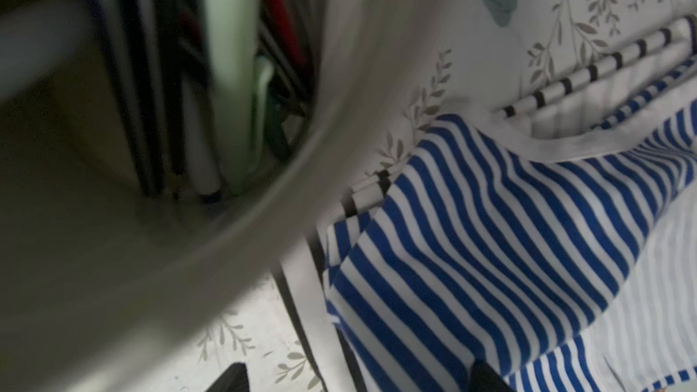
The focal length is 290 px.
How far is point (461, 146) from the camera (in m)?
0.132
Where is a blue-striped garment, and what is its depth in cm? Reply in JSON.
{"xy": [492, 256], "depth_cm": 12.9}
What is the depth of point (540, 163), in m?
0.141
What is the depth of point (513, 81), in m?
0.150
